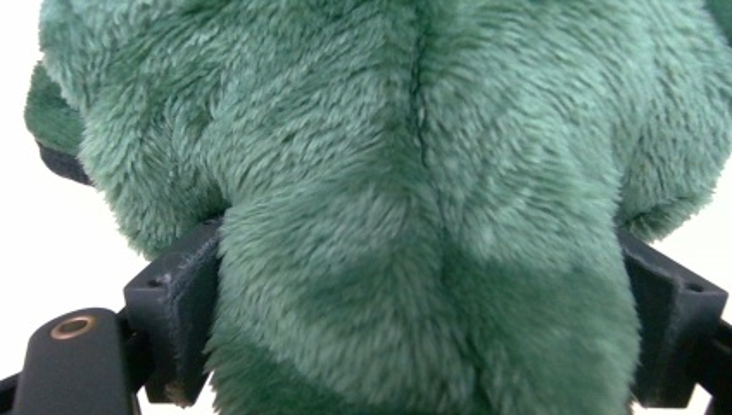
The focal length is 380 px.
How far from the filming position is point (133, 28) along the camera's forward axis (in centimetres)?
7.0

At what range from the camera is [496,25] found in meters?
0.064

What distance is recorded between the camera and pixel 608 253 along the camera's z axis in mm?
63

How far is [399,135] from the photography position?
6.6 cm

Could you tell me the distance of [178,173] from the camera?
0.257 feet

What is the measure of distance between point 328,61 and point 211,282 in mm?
47

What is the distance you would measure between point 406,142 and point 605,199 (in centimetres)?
3.6

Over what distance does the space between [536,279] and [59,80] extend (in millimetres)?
97

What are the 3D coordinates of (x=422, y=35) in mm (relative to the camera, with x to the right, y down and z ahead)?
(10, -30, 65)

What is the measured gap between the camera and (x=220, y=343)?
0.070 m

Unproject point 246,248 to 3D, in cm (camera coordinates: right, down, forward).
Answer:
(-2.2, 0.8, 7.0)

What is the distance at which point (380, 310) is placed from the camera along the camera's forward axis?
2.41 inches

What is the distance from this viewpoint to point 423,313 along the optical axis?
0.061 metres

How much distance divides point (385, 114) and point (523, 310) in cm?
4.0

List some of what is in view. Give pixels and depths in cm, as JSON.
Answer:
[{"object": "plush toy", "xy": [415, 199], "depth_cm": 6.4}]
